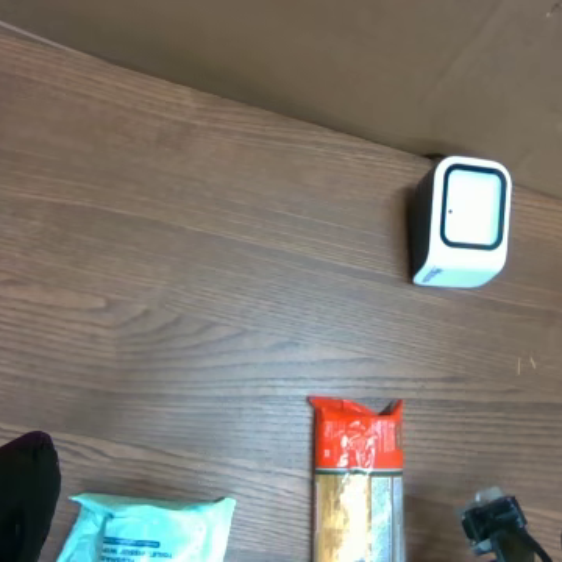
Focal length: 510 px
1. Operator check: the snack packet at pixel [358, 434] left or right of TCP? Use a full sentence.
With the gripper as reference, the snack packet at pixel [358, 434] sits to the right.
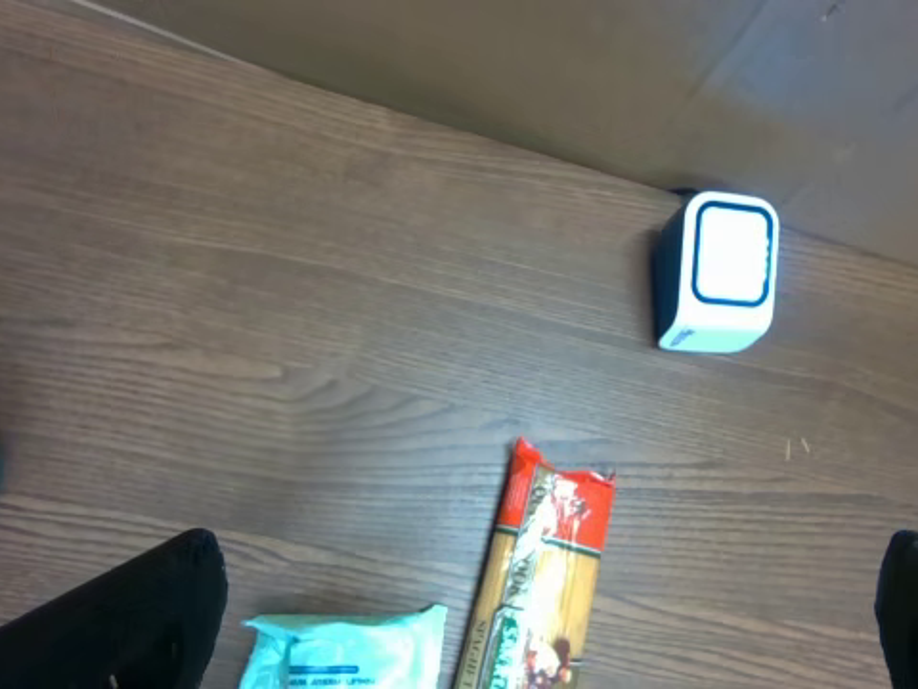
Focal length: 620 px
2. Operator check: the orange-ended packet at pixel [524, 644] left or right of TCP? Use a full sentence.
With the gripper as reference, the orange-ended packet at pixel [524, 644] sits to the left.
